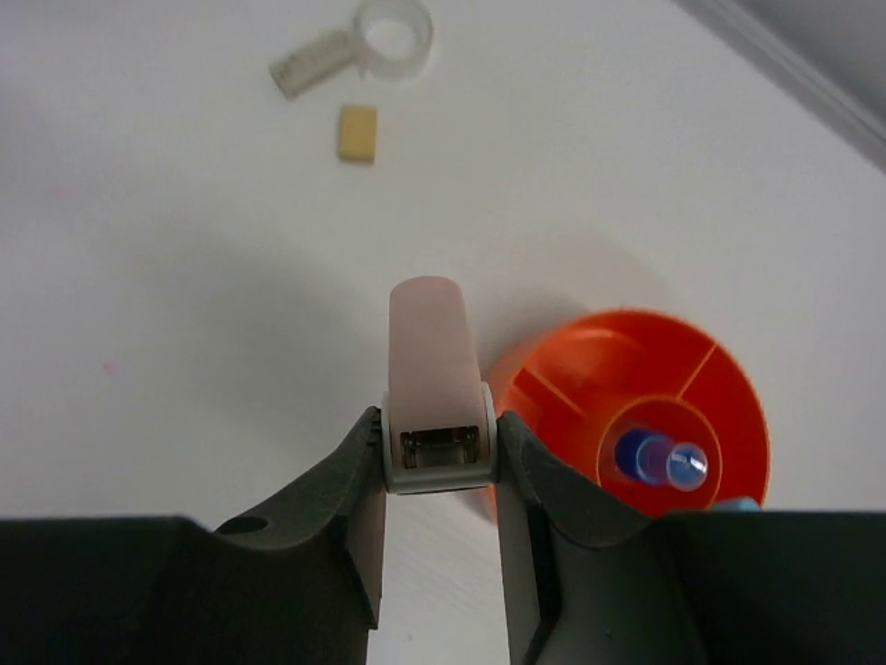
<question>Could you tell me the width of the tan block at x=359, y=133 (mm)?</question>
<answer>23mm</answer>
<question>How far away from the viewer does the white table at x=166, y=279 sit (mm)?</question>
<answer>329mm</answer>
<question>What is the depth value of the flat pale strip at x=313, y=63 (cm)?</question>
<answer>34.0cm</answer>
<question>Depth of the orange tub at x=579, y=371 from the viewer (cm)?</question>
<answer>33.4cm</answer>
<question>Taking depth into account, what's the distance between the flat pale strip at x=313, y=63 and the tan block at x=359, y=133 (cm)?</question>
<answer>5.3cm</answer>
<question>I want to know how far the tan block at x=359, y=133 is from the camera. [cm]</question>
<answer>34.1cm</answer>
